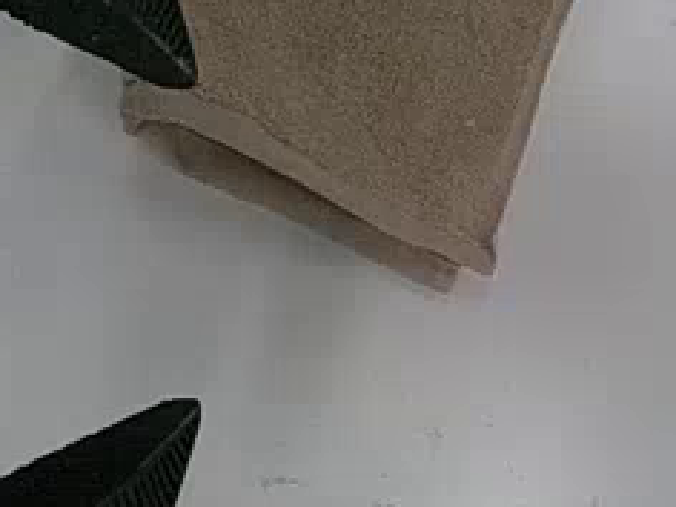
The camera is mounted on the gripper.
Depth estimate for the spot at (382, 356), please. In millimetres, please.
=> 273 mm
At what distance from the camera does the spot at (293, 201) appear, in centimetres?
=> 26.3 cm
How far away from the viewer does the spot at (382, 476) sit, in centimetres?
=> 27.3 cm
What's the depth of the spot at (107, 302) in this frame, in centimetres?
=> 24.8 cm
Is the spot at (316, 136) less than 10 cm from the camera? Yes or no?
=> no
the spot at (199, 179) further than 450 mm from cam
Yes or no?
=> no
